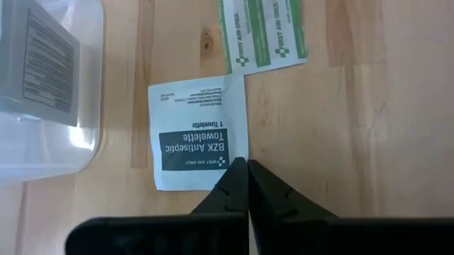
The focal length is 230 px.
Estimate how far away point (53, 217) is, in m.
0.148
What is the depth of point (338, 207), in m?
0.099
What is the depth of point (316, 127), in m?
0.104
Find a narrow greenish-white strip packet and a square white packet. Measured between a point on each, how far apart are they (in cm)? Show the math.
Narrow greenish-white strip packet: pixel (260, 22), depth ≈ 11.7 cm
Square white packet: pixel (197, 106), depth ≈ 12.4 cm
Offset in the image plane ≈ 5.4 cm
Depth offset = 12.4 - 11.7 = 0.7 cm
Distance = √(offset in the image plane² + depth offset²) = √(5.4² + 0.7²) = 5.4 cm
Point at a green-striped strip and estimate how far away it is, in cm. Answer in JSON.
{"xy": [224, 32], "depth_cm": 12.3}
